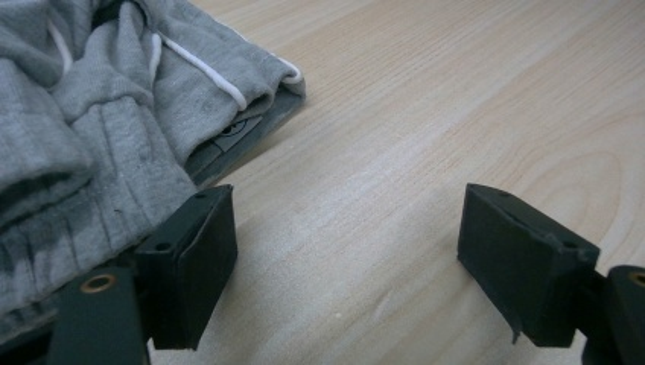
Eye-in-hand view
**I'm wondering how far the spot at pixel <476, 327> is from the spot at pixel <288, 242>. [mm] Digits only.**
61

**Find the depth of the spot at pixel <169, 66>. [mm] Digits only.**
131

**Please report the distance between the lens and the spot at pixel <347, 345>. [mm] Digits only.**
92

**From the camera's point of view, is the spot at pixel <560, 131> or the spot at pixel <288, 242> farther away?**
spot at pixel <560, 131>

